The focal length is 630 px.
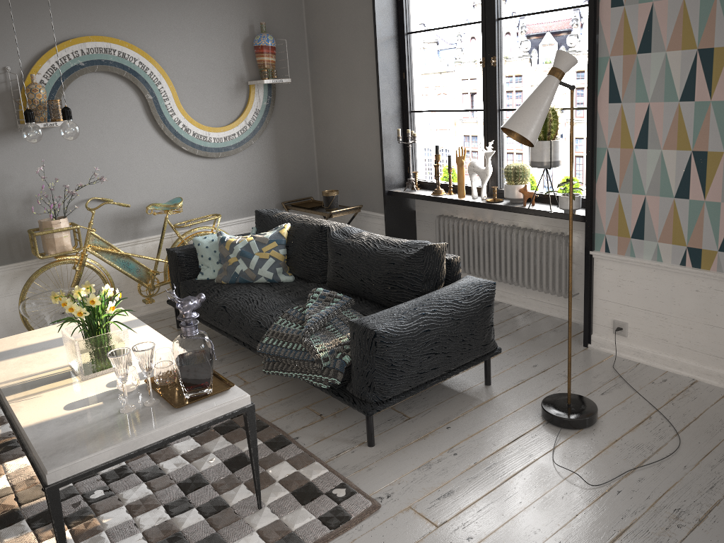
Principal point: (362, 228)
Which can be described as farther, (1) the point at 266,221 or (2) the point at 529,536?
(1) the point at 266,221

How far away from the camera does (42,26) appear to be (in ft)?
13.6

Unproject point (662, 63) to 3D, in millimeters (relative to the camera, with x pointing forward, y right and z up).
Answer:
(3137, 1508, 830)

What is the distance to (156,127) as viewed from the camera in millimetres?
4721

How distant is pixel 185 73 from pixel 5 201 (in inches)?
61.8

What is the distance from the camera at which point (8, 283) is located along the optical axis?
13.9 feet

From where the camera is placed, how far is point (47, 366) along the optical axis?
107 inches

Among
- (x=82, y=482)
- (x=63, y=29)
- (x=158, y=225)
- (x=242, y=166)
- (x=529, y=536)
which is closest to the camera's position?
(x=529, y=536)

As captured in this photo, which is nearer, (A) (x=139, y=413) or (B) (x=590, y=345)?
(A) (x=139, y=413)

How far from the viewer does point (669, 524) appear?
88.5 inches

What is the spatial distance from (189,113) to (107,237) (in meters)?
1.14

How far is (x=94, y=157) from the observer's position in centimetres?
447

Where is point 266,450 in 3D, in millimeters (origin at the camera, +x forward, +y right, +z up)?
(2857, -434, -1010)

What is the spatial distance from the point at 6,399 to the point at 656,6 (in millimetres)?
3424

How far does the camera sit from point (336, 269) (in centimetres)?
367

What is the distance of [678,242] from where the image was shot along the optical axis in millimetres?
3245

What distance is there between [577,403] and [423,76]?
45.9 meters

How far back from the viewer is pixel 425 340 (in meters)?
2.87

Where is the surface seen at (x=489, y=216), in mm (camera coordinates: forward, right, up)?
(4573, 933, 88)

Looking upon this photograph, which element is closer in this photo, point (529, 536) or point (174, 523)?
point (529, 536)

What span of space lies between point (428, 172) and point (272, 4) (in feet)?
144

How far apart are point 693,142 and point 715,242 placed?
0.51 metres

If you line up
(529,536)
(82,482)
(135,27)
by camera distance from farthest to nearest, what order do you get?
(135,27), (82,482), (529,536)
